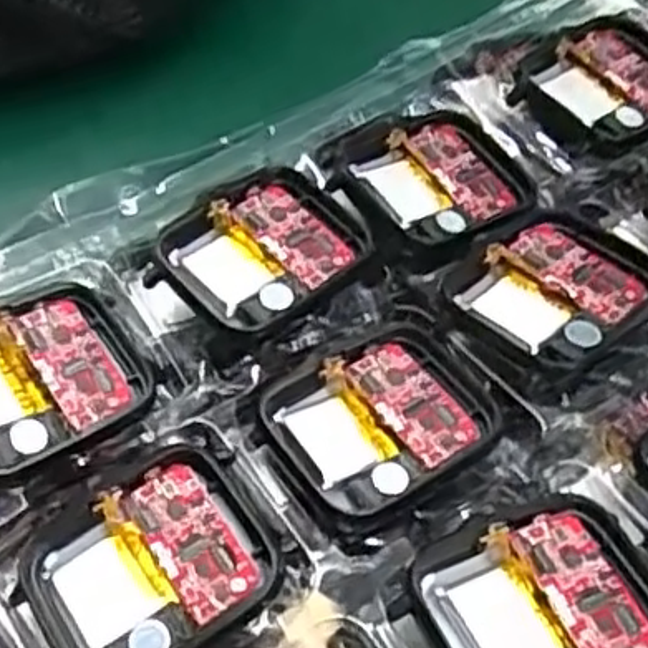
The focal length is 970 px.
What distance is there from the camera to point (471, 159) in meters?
0.25

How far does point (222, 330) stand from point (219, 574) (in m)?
0.05

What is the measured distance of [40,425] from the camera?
7.50 inches

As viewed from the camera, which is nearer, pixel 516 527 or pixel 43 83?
pixel 516 527

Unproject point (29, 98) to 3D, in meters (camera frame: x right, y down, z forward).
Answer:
(-0.102, -0.078, 0.331)

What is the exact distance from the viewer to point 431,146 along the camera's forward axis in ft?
0.82

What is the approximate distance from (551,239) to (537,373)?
4.0cm

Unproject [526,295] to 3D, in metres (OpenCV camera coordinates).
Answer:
(0.044, -0.006, 0.219)

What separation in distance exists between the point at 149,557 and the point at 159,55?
221mm

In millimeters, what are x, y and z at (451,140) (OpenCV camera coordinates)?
(32, -47, 253)

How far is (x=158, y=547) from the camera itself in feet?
0.59

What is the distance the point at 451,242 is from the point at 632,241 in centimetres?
4.3

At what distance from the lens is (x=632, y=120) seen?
253 mm

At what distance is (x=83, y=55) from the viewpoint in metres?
0.33

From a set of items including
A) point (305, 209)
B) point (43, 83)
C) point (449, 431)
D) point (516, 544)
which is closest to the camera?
point (516, 544)

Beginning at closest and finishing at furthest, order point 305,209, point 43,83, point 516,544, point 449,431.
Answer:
point 516,544 < point 449,431 < point 305,209 < point 43,83

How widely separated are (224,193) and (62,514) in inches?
3.34

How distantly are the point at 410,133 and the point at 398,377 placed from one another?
71mm

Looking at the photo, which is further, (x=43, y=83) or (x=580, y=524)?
(x=43, y=83)

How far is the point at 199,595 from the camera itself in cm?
17.5

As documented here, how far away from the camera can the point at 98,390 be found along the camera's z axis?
19.9 cm

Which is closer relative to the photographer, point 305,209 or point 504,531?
point 504,531

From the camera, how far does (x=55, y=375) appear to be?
19.8cm
